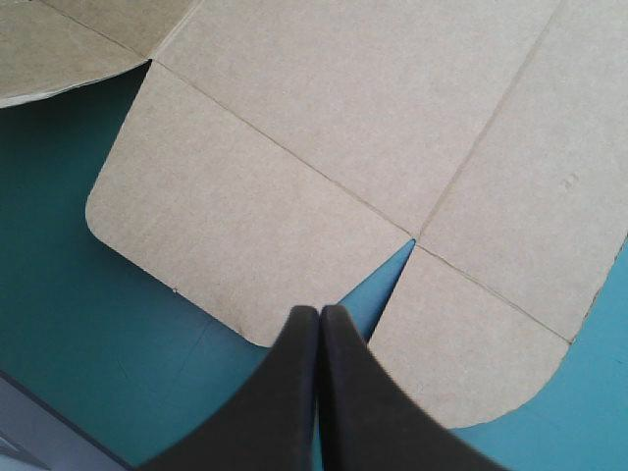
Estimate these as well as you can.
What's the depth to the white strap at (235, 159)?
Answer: Not found
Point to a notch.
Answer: (393, 274)
